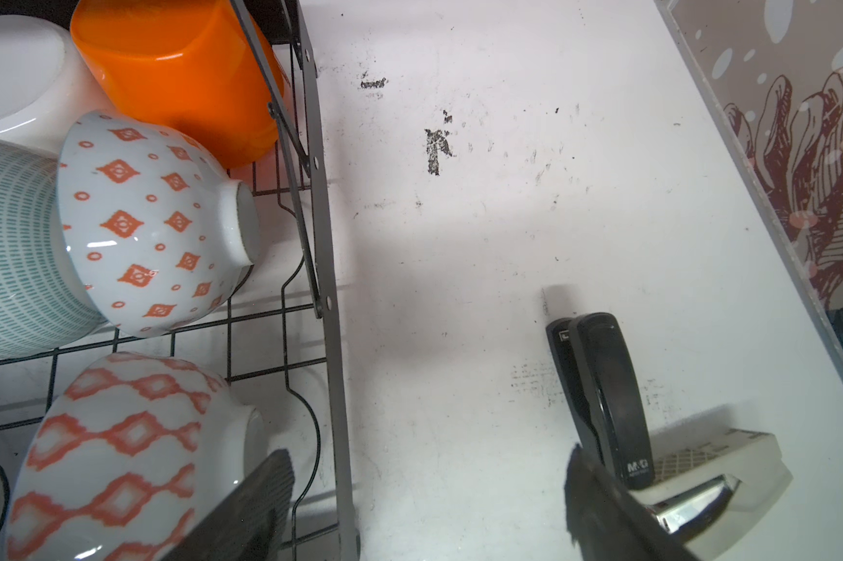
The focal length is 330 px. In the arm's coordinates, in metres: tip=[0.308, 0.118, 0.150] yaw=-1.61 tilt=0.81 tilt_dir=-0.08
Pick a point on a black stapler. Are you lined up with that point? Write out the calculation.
Black stapler: at (607, 396)
Spot straight below the gripper: (418, 429)
Error right in the image ≈ 0.113 m
Error up in the image ≈ 0.018 m
Image right, in the arm's axes = (cos(yaw), sin(yaw)) = (cos(-1.61), sin(-1.61)) = (-0.039, -0.999)
Image up, in the arm's axes = (-sin(yaw), cos(yaw)) = (0.999, -0.039)
Move = error right × image right + error up × image up = 0.113 × (-0.039, -0.999) + 0.018 × (0.999, -0.039) = (0.014, -0.114) m
Target = tip + move = (0.308, 0.118) + (0.014, -0.114) = (0.322, 0.004) m
Length of the move = √(0.014² + (-0.114)²) = 0.115 m
Lined up (within 0.02 m)? 0.115 ≥ 0.02, so no
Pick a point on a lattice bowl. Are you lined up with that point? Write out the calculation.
Lattice bowl: at (111, 461)
Spot straight below the gripper: (418, 429)
Error right in the image ≈ -0.111 m
Error up in the image ≈ -0.001 m
Image right, in the arm's axes = (cos(yaw), sin(yaw)) = (cos(-1.61), sin(-1.61)) = (-0.039, -0.999)
Image up, in the arm's axes = (-sin(yaw), cos(yaw)) = (0.999, -0.039)
Move = error right × image right + error up × image up = -0.111 × (-0.039, -0.999) + (-0.001) × (0.999, -0.039) = (0.003, 0.111) m
Target = tip + move = (0.308, 0.118) + (0.003, 0.111) = (0.311, 0.229) m
Length of the move = √(0.003² + 0.111²) = 0.111 m
Lined up (within 0.02 m)? 0.111 ≥ 0.02, so no
